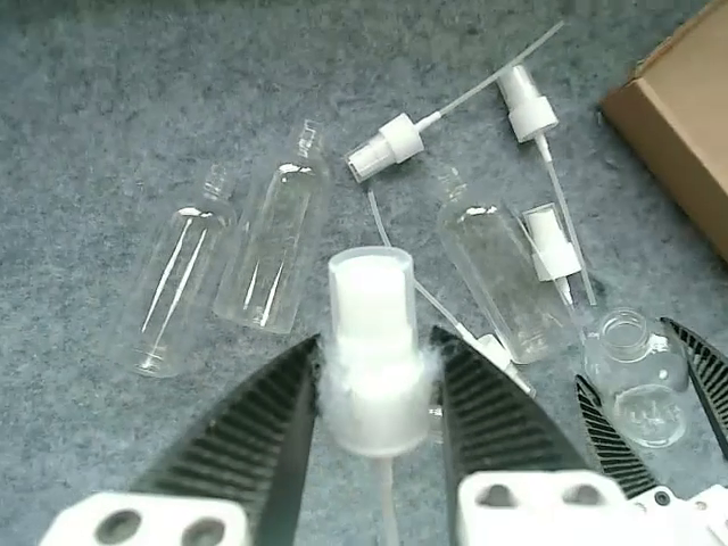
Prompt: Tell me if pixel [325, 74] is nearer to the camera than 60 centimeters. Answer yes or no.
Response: yes

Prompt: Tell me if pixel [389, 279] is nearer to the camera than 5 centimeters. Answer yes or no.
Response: no

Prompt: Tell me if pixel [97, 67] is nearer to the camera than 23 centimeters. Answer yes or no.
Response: no

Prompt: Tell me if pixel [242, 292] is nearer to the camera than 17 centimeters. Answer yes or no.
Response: no

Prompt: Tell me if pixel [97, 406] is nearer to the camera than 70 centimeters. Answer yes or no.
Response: yes

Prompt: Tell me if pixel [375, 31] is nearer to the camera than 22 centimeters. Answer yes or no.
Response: no

